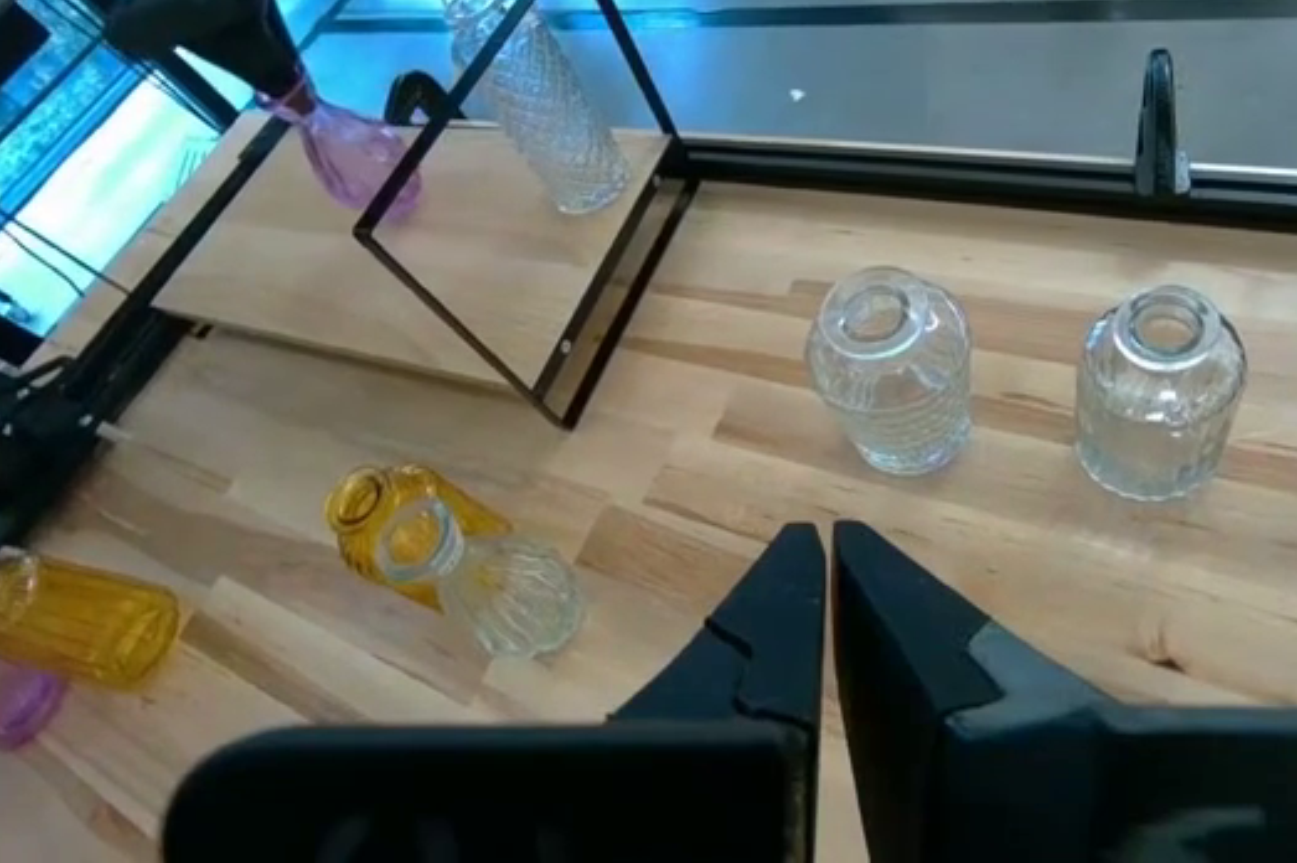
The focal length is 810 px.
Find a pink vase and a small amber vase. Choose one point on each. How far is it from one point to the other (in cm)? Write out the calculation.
Pink vase: at (1, 698), depth ≈ 48.0 cm
Small amber vase: at (73, 618), depth ≈ 45.6 cm
Difference in the image plane ≈ 8.3 cm
Depth difference = 48.0 − 45.6 = 2.4 cm
Total distance = √(difference in the image plane² + depth difference²) = √(8.3² + 2.4²) = 8.6 cm
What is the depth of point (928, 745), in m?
0.06
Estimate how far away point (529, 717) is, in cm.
40.1
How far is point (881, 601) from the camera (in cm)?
7.9
